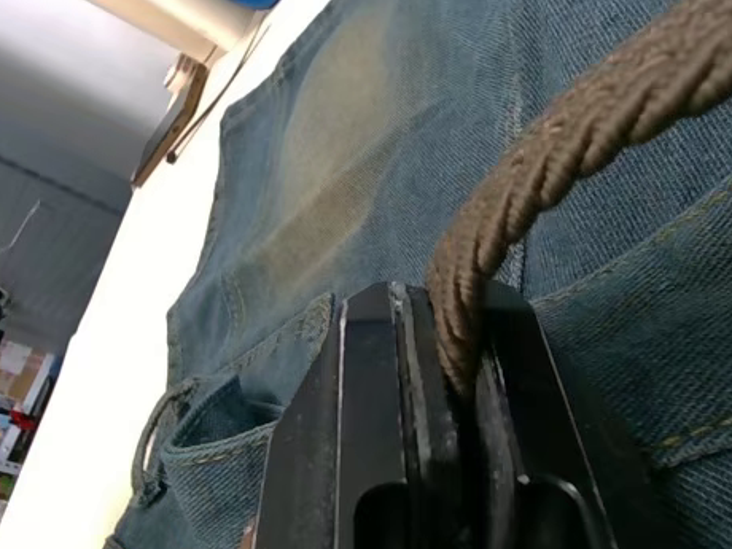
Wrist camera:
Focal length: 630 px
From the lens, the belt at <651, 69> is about 6.1 centimetres away.
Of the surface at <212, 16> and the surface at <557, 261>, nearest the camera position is the surface at <557, 261>.
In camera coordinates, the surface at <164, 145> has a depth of 74.9 centimetres.
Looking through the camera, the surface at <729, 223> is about 8.6 centimetres away.
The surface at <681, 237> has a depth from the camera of 9.2 centimetres.
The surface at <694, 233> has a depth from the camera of 9.0 centimetres.
